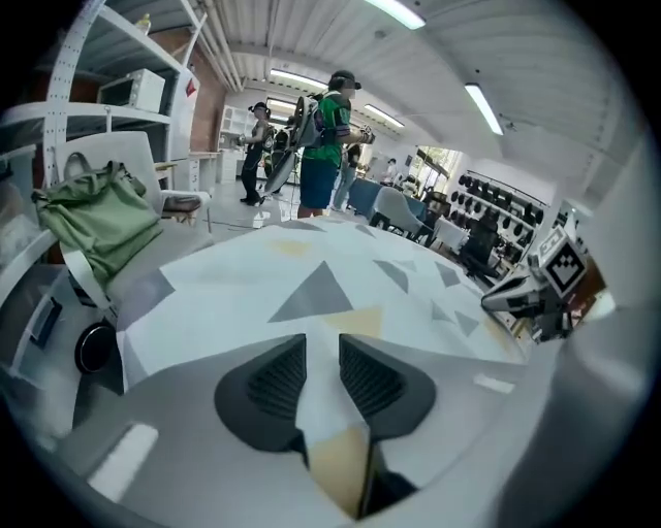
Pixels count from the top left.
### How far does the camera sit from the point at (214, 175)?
approximately 2.3 metres

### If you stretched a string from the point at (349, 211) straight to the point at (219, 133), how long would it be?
approximately 3.7 metres

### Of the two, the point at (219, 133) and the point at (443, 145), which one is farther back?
the point at (443, 145)

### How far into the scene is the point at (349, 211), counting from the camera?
approximately 3.4 metres

